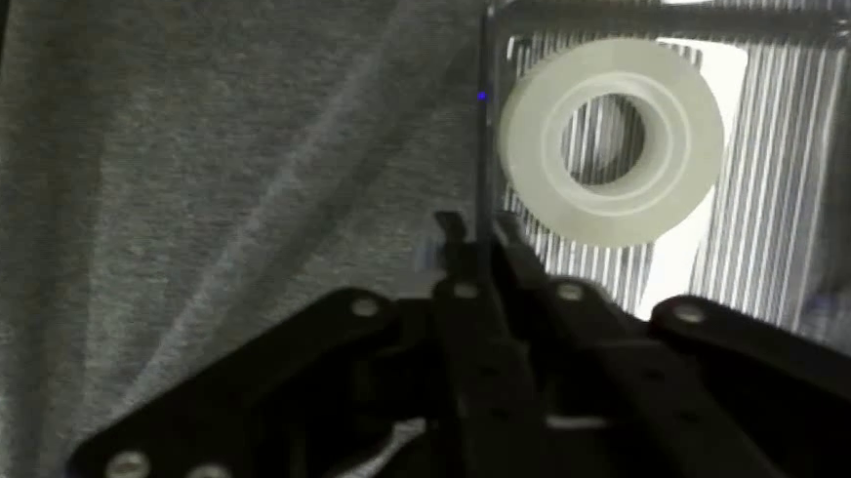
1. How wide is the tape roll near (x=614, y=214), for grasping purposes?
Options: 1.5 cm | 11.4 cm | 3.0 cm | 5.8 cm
5.8 cm
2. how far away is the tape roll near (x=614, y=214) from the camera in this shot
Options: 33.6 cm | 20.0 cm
20.0 cm
